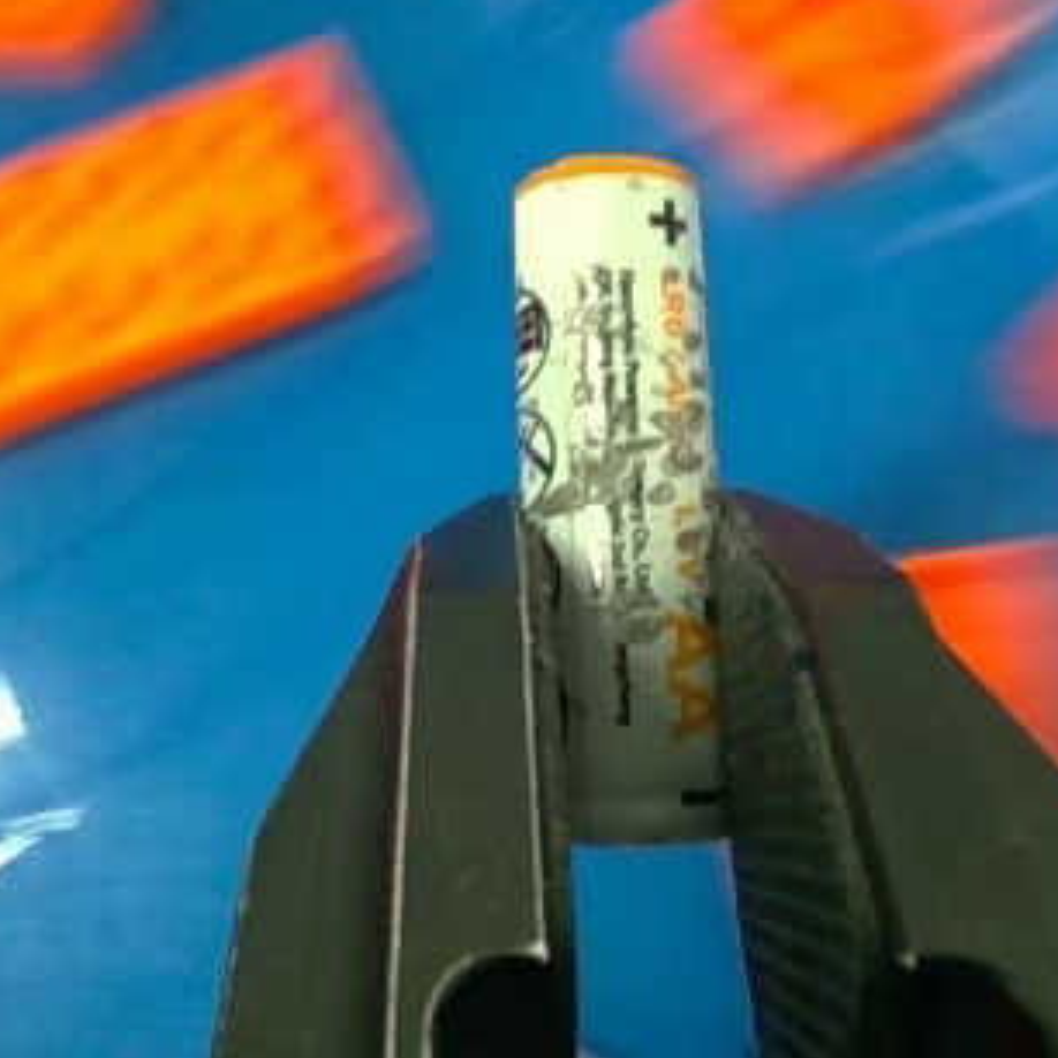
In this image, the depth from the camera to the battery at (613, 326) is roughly 0.097 m.
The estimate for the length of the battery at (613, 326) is 0.049 m.
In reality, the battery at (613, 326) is 0.013 m wide.
